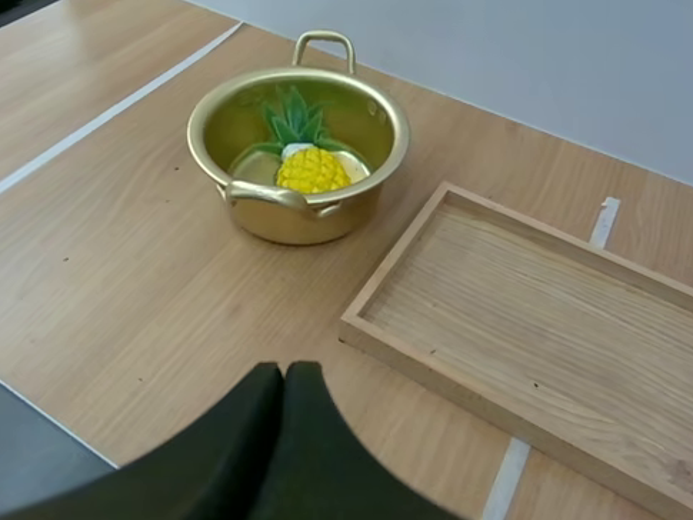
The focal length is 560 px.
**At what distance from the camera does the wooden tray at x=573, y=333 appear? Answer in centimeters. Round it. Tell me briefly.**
From where the picture was taken, the wooden tray at x=573, y=333 is about 38 centimeters away.

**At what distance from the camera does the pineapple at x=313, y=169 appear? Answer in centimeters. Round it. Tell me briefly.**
From where the picture was taken, the pineapple at x=313, y=169 is about 40 centimeters away.

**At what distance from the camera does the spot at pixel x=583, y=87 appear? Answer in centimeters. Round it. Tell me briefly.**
From where the picture was taken, the spot at pixel x=583, y=87 is about 49 centimeters away.

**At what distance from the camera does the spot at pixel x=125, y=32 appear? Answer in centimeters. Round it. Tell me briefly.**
From where the picture was taken, the spot at pixel x=125, y=32 is about 62 centimeters away.

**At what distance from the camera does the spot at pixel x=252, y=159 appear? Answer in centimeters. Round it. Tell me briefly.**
From where the picture was taken, the spot at pixel x=252, y=159 is about 47 centimeters away.

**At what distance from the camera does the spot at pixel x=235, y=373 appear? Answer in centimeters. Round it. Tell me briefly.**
From where the picture was taken, the spot at pixel x=235, y=373 is about 36 centimeters away.

